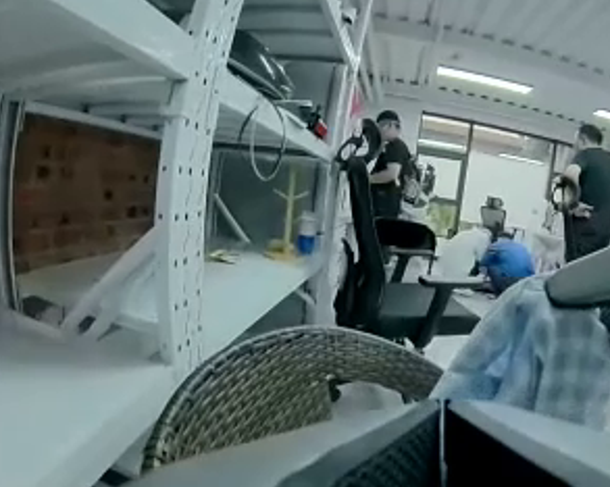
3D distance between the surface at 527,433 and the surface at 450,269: 312.9 centimetres.
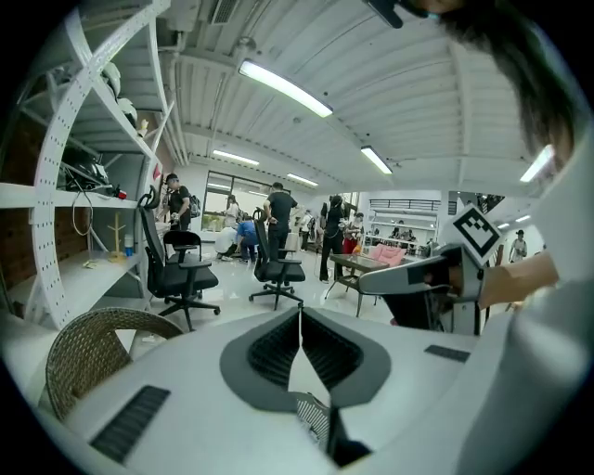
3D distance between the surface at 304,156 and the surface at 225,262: 326.4 centimetres.
